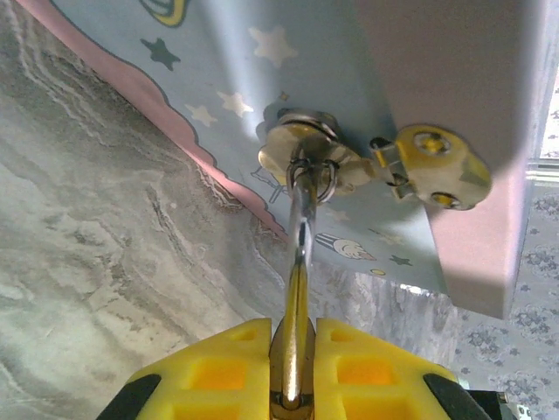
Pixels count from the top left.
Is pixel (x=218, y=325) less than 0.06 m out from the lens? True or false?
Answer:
False.
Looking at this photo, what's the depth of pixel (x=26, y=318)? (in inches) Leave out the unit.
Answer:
2.7
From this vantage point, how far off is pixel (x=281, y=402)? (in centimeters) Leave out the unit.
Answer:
6.7
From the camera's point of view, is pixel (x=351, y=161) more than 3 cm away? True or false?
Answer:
True.
